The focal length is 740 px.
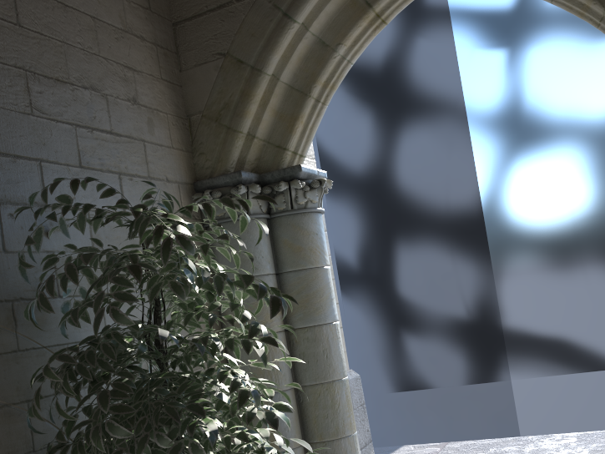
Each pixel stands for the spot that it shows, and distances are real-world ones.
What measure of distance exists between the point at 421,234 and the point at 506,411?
15.3 feet

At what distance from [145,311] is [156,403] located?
902mm

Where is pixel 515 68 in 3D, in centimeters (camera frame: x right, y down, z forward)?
(122, -91, 434)

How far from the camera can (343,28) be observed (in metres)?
2.93

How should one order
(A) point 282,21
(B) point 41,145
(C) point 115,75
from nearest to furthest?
(B) point 41,145, (C) point 115,75, (A) point 282,21

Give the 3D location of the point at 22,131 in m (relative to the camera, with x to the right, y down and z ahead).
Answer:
(-0.80, -0.27, 2.17)

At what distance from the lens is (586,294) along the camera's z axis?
4.12 meters

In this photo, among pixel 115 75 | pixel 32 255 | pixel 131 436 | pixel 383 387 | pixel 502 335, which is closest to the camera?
pixel 131 436

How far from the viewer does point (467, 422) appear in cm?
853

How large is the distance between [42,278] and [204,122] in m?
1.26

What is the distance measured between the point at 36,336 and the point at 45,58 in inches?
34.0

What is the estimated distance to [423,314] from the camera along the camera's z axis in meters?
4.49

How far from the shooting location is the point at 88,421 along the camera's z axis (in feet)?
5.31

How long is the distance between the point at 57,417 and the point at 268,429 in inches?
24.6

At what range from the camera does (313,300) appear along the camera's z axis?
294 centimetres

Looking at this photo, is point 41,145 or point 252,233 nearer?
point 41,145

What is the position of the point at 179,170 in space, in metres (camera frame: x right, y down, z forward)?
(-0.47, -0.22, 2.89)

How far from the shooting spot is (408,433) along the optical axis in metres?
8.82

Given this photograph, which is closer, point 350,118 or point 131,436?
point 131,436

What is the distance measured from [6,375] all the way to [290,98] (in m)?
1.59

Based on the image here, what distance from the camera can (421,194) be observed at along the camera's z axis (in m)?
4.53

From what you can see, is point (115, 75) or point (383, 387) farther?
point (383, 387)

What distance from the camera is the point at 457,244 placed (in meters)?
4.43
